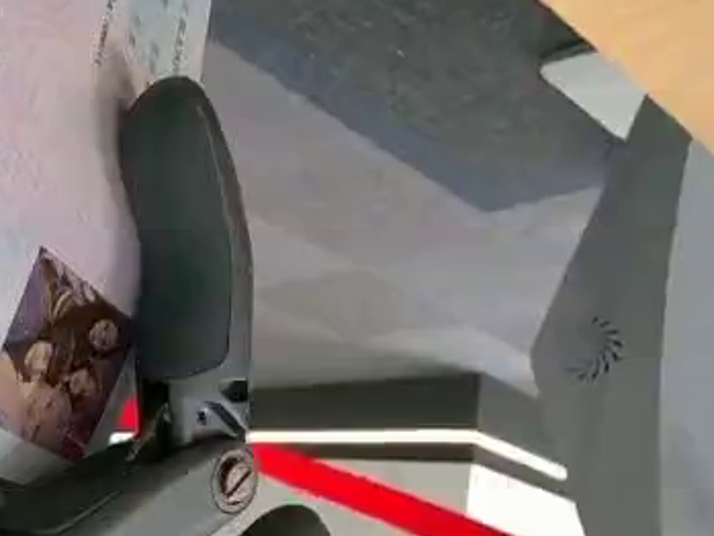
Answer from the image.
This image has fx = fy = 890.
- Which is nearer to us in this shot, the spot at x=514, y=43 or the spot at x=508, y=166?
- the spot at x=514, y=43
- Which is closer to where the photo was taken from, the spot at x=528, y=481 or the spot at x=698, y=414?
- the spot at x=698, y=414
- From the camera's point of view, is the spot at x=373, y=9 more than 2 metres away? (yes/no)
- no
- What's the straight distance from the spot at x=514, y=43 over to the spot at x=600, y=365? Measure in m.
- 0.58 metres
